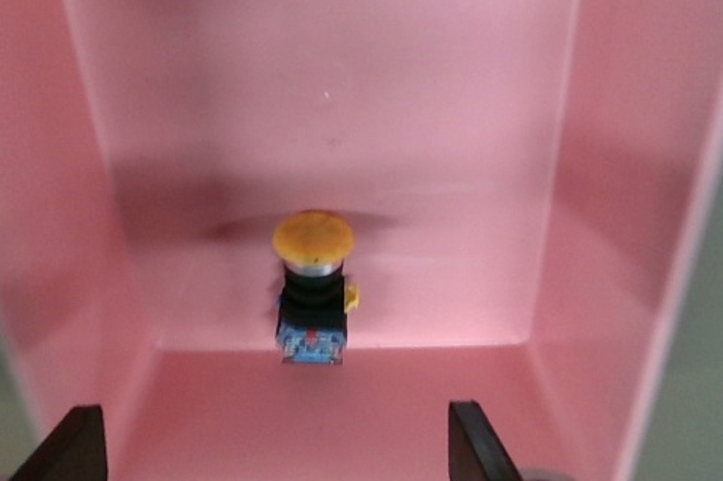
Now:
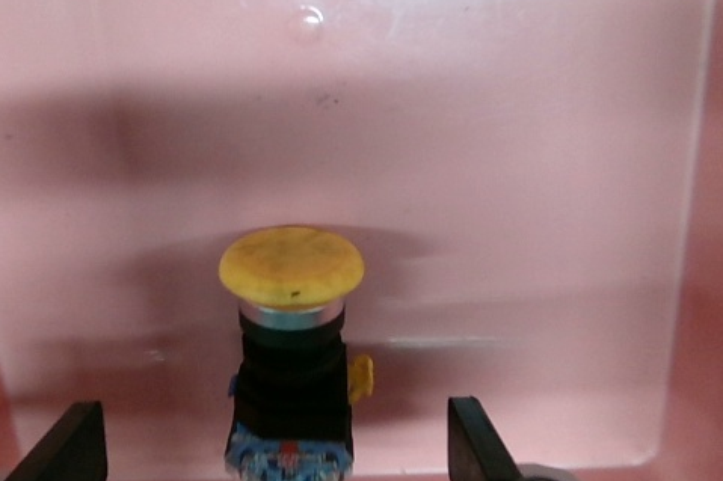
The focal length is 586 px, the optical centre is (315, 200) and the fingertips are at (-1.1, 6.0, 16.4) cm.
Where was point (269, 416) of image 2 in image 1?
[300, 318]
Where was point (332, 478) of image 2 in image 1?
[335, 350]
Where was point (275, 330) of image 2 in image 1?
[304, 276]
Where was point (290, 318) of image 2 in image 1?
[313, 271]
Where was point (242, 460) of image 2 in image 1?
[285, 341]
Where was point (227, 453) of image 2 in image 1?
[276, 337]
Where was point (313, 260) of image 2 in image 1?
[325, 238]
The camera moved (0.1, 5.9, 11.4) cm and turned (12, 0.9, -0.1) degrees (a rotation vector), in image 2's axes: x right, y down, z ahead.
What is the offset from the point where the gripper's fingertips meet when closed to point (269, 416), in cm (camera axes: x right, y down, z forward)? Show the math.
Same point in image 1: (300, 318)
Lens distortion: small
Corrected for the turn = (300, 318) rotated by (-12, -0.9, 0.1) degrees = (289, 453)
Disparity in y = 453 − 416 = 37 px
Pixels from centre = 453 − 200 = 253 px
Depth = (focal length × move down − pixels from centre × move ahead) ÷ disparity = (586 × 5.9 − 253 × 11.4) ÷ 37 = (3457.4 − 2884.2) ÷ 37 = 573.2 ÷ 37 = 15.5 cm
Right of the camera = (x − centre x) × depth ÷ focal length = (269 − 315) × 15.5 ÷ 586 = -1.2 cm
Down from the camera = (y − centre y) × depth ÷ focal length = (416 − 200) × 15.5 ÷ 586 = 5.7 cm
Offset = (right, down, depth) − fingertips = (-1.2, 5.7, 15.5) − (-1.1, 6.0, 16.4) = (-0.1, -0.3, -0.9) cm
Between the fingers? yes
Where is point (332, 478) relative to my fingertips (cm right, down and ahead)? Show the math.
Same point in image 1: (335, 350)
Lens distortion: small, but the parallax is too slight for a reliable depth
Depth ≈ 15.9 cm
Right of the camera = (x − centre x) × depth ÷ focal length = (332 − 315) × 15.9 ÷ 586 = 0.5 cm
Down from the camera = (y − centre y) × depth ÷ focal length = (478 − 200) × 15.9 ÷ 586 = 7.5 cm
Offset = (right, down, depth) − fingertips = (0.5, 7.5, 15.9) − (-1.1, 6.0, 16.4) = (1.6, 1.5, -0.5) cm
Between the fingers? maybe
